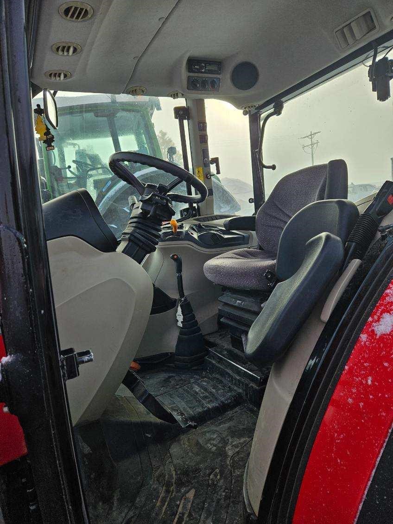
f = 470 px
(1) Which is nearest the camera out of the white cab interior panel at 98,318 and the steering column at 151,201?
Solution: the white cab interior panel
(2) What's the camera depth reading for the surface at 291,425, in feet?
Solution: 3.6 ft
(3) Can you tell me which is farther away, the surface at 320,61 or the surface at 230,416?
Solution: the surface at 320,61
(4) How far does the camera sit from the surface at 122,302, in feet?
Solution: 5.0 ft
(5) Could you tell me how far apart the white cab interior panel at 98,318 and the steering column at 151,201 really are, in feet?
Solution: 1.6 ft
